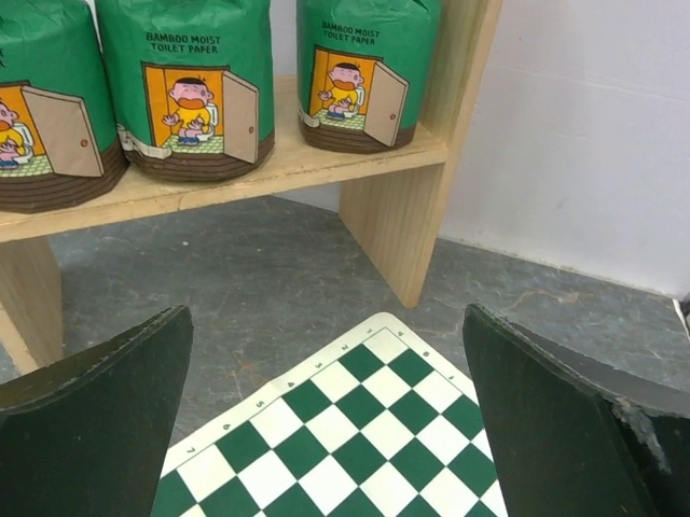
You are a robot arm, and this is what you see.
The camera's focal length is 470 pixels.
which one is more distant point 71,37 or point 72,492
=> point 71,37
Given point 360,447 and point 52,443, return the one closer to the camera.
=> point 52,443
If you measured from the camera, would point 581,379 or point 71,296 be closer?
=> point 581,379
What's the distance from my viewpoint to point 82,362? Answer in cm. Number only.
=> 9.4
If you measured straight from point 360,447 to point 52,443 with a ruler, what would you get? Answer in cm. Number only.
=> 38.3
